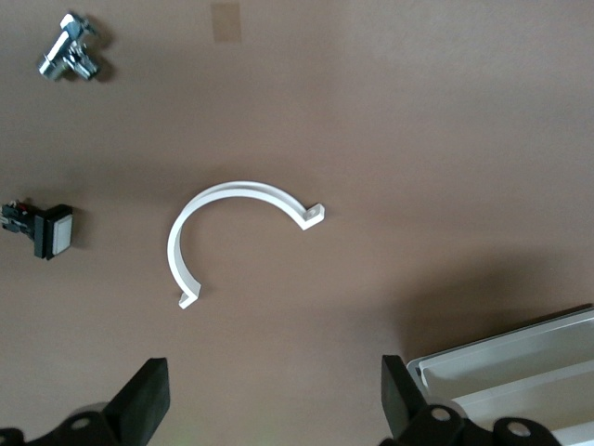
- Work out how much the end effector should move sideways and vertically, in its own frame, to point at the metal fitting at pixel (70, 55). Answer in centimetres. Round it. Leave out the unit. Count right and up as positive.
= [-18, 19]
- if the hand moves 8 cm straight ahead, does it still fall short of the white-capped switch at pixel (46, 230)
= yes
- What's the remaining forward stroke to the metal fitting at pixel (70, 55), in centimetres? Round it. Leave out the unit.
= 15
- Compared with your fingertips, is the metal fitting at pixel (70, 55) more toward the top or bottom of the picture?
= top
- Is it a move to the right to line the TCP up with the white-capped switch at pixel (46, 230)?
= no
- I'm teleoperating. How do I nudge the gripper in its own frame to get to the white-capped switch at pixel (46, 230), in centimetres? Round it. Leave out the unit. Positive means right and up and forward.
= [-24, 4, 19]
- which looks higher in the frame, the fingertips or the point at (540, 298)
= the point at (540, 298)
